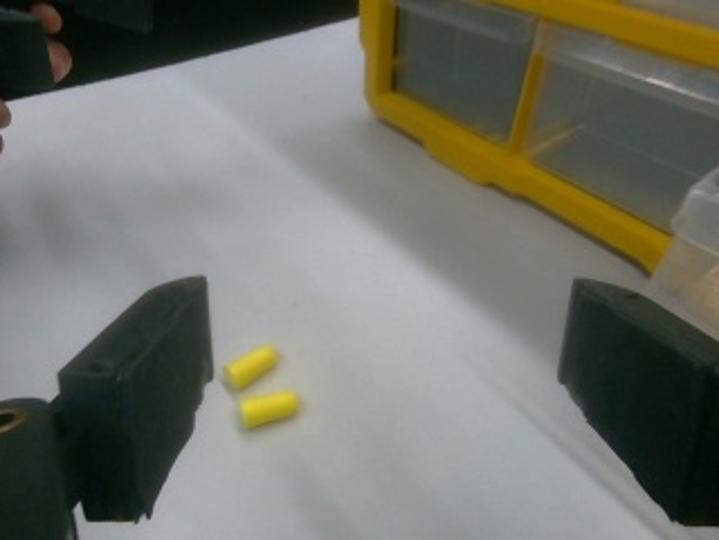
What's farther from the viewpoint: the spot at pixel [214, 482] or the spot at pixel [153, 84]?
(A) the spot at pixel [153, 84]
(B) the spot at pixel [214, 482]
A
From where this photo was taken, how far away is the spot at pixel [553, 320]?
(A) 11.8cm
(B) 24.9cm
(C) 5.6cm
B
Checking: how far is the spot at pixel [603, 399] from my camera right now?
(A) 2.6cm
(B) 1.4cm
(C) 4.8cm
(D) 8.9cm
D
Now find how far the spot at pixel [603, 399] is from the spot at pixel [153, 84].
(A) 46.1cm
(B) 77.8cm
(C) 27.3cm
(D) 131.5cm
A
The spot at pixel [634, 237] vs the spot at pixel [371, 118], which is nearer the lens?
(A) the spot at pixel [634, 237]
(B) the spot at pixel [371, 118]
A
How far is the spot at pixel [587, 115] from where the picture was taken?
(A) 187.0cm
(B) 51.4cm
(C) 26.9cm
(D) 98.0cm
C
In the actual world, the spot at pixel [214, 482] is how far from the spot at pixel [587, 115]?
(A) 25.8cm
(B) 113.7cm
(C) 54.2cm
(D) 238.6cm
A
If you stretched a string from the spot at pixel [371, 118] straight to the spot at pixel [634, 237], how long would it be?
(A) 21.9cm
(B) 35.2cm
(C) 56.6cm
A
